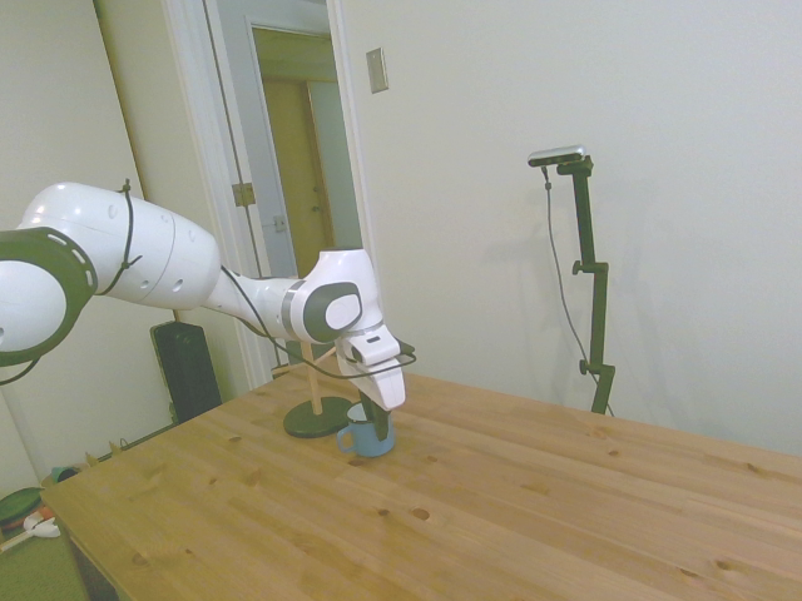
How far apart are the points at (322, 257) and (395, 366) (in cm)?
20.3
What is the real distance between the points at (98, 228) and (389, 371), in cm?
43.7
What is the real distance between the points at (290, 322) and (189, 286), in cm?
19.1
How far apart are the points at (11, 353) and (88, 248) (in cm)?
12.0
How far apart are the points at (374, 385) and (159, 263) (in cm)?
39.0
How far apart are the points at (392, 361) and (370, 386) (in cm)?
6.7
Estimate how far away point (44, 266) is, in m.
0.384
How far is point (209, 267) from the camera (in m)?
0.551
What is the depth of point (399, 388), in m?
0.768
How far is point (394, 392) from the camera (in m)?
0.764
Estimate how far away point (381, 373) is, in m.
0.756
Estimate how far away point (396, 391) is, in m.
0.766
